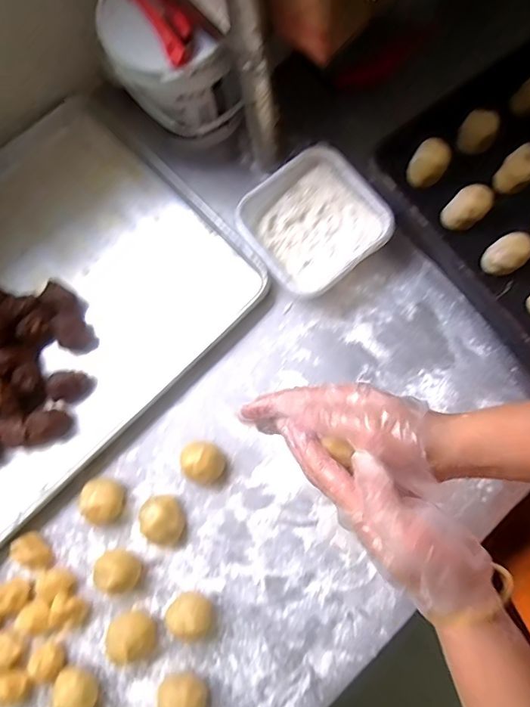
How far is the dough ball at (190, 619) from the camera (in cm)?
52.6
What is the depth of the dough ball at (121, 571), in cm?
53.5
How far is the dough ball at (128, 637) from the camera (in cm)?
52.2
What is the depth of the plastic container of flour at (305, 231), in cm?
62.3
